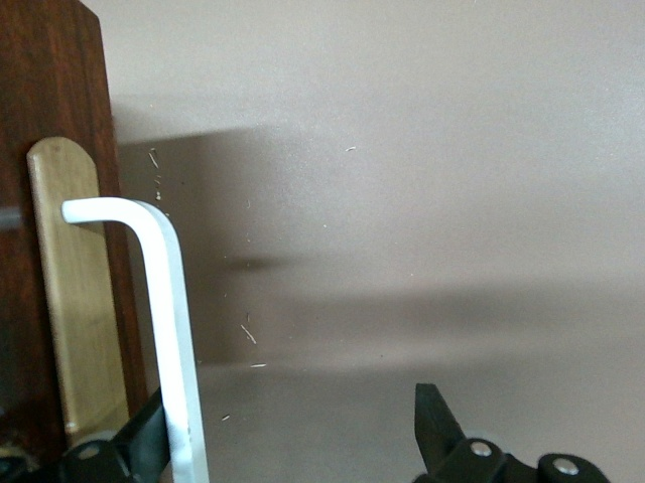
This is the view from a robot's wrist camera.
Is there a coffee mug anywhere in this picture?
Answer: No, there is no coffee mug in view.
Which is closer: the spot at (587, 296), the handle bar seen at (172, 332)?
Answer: handle bar seen at (172, 332)
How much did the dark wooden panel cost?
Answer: Can't tell from the photo.
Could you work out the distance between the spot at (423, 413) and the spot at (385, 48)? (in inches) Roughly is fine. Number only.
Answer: 9
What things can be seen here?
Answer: A white bent handle, a light wooden strip, a dark wood panel, a shiny pale surface with bits of debris, and black gripper fingers.
